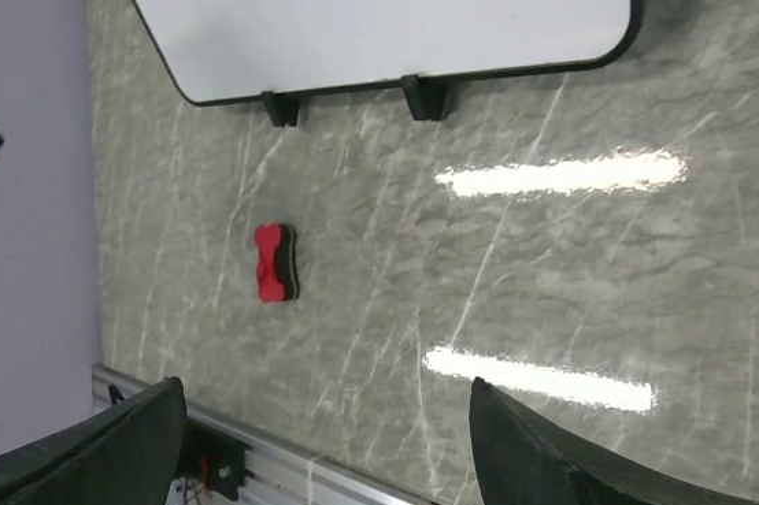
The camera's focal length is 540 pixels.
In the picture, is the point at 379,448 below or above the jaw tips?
In the picture, the point at 379,448 is below the jaw tips.
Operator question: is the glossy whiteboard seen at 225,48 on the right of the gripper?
No
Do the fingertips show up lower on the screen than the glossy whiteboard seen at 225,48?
Yes.
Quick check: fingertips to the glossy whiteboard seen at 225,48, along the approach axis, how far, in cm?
Around 38.0 centimetres to go.
